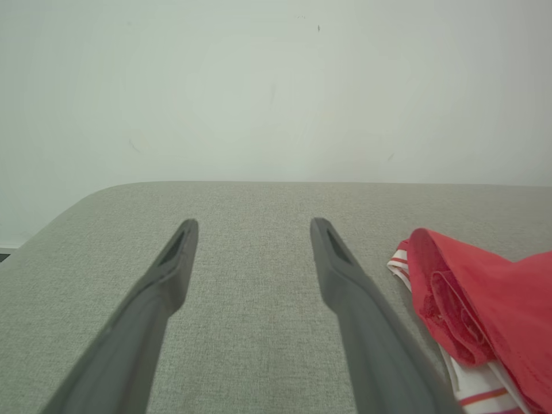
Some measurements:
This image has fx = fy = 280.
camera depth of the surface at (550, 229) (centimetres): 37.6
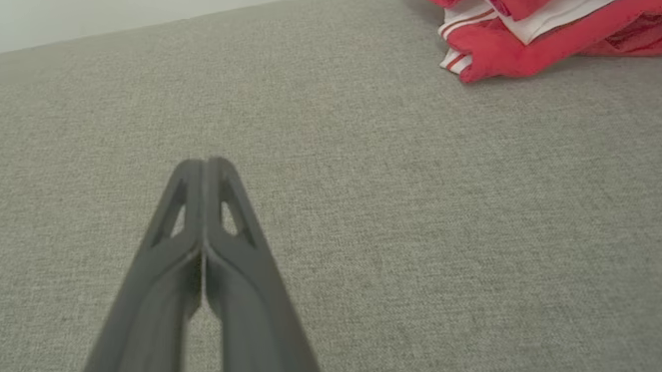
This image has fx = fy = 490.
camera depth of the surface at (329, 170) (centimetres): 23.7
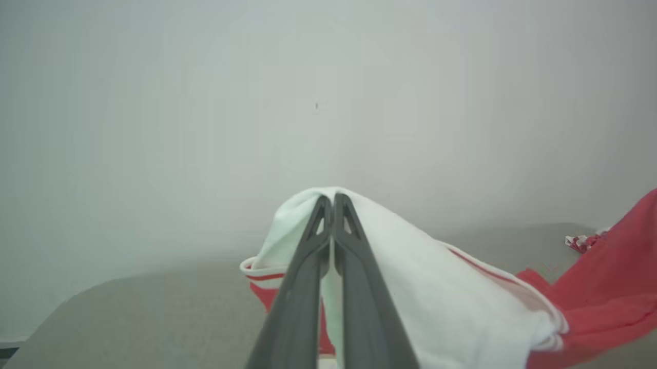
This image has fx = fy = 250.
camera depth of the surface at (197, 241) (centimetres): 55.5
